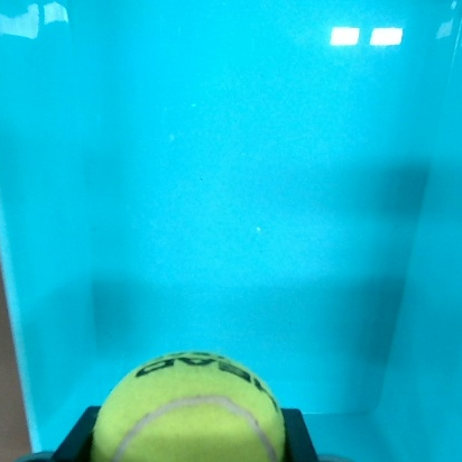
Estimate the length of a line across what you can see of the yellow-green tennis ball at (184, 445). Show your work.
Physical span ≈ 5.8 cm
Opposite edges: (92, 445), (284, 445)
Span in pixels = 284 - 92 = 192 px
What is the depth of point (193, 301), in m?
0.305
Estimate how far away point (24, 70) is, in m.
0.185
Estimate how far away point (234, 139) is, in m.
0.267
